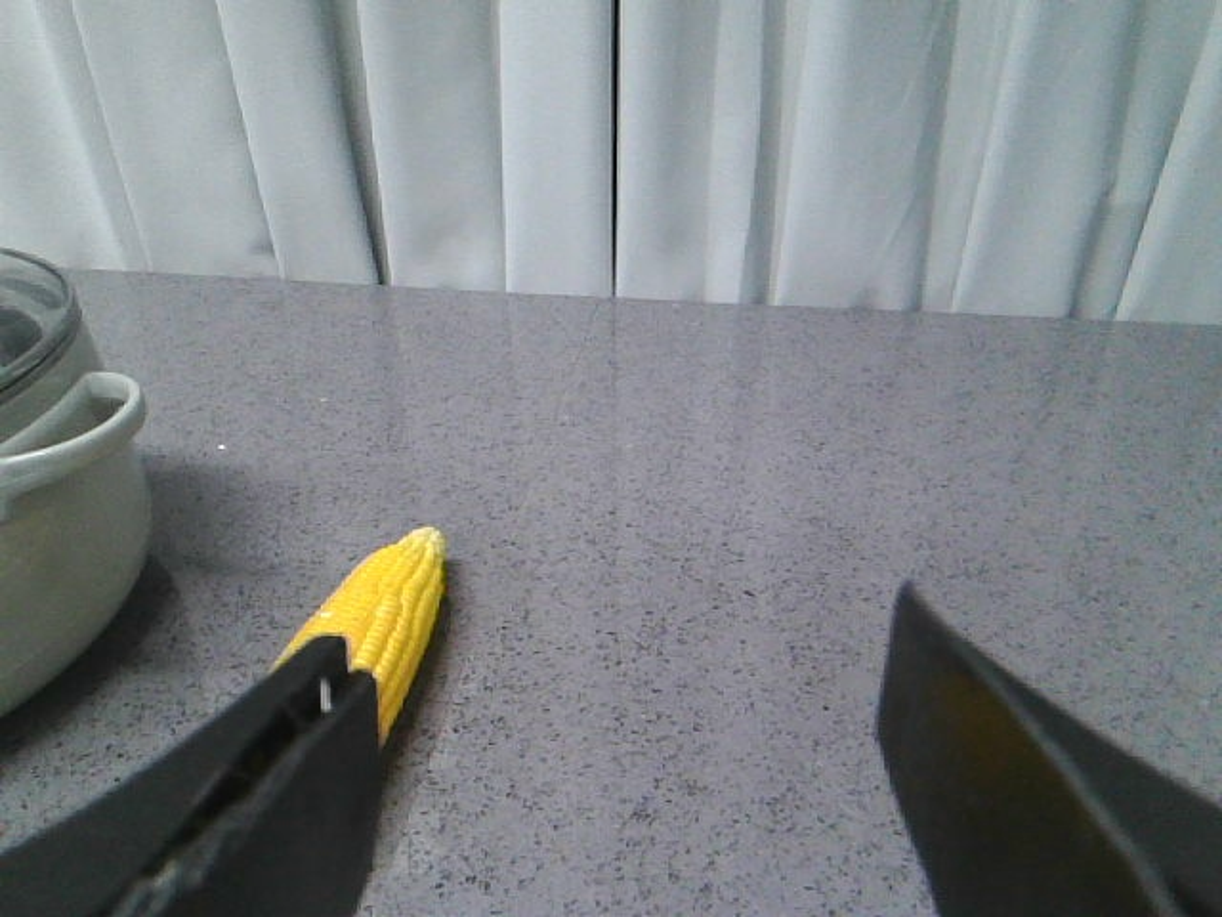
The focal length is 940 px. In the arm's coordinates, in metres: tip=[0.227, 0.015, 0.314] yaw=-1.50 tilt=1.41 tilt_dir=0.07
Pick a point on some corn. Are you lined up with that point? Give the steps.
Corn: pixel (384, 618)
Going straight down, the gripper lands: below the picture
Offset right in the picture ≈ -0.097 m
Offset up in the picture ≈ 0.206 m
Picture right, in the arm's axes = (cos(yaw), sin(yaw)) = (cos(-1.50), sin(-1.50)) = (0.071, -0.997)
Picture up, in the arm's axes = (-sin(yaw), cos(yaw)) = (0.997, 0.071)
Move = offset right × picture right + offset up × picture up = -0.097 × (0.071, -0.997) + 0.206 × (0.997, 0.071) = (0.198, 0.111) m
New position = tip + move = (0.227, 0.015) + (0.198, 0.111) = (0.425, 0.126) m
Length of the move = √(0.198² + 0.111²) = 0.227 m
Lined up (within 0.02 m)? 0.227 ≥ 0.02, so no
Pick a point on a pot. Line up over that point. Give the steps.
Pot: pixel (58, 537)
Going straight down, the gripper lands: below the picture
Offset right in the picture ≈ -0.218 m
Offset up in the picture ≈ 0.212 m
Picture right, in the arm's axes = (cos(yaw), sin(yaw)) = (cos(-1.50), sin(-1.50)) = (0.071, -0.997)
Picture up, in the arm's axes = (-sin(yaw), cos(yaw)) = (0.997, 0.071)
Move = offset right × picture right + offset up × picture up = -0.218 × (0.071, -0.997) + 0.212 × (0.997, 0.071) = (0.196, 0.232) m
New position = tip + move = (0.227, 0.015) + (0.196, 0.232) = (0.423, 0.247) m
Length of the move = √(0.196² + 0.232²) = 0.304 m
Lined up before moving (within 0.02 m)? 0.304 ≥ 0.02, so no
